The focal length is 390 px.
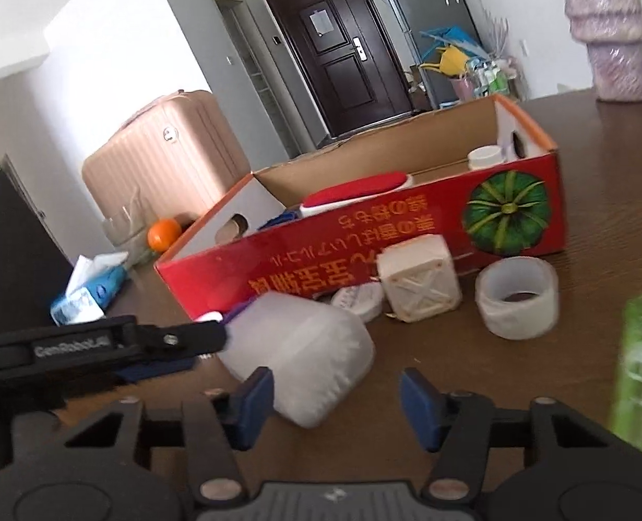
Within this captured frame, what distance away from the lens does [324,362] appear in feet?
0.67

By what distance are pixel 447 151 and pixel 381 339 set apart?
0.28 m

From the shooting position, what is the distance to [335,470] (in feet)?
0.56

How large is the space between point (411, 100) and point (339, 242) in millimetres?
4690

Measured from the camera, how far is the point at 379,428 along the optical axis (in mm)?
181

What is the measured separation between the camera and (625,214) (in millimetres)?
224

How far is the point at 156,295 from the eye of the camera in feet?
1.61

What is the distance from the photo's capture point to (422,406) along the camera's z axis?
0.312 ft

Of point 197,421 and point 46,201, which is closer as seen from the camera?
point 197,421

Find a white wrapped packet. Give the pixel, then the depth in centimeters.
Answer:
[304, 351], 20.2 centimeters

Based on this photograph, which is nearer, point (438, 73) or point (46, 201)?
point (438, 73)

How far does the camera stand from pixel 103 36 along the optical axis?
8.136 ft

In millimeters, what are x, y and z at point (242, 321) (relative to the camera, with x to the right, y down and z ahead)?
(-50, 39, 244)

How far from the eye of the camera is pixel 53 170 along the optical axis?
3297 mm

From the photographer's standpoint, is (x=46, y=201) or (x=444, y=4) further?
(x=46, y=201)

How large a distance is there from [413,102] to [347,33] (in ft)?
3.87

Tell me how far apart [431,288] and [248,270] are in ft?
0.47

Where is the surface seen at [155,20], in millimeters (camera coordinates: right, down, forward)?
(-1287, -1869, 2375)
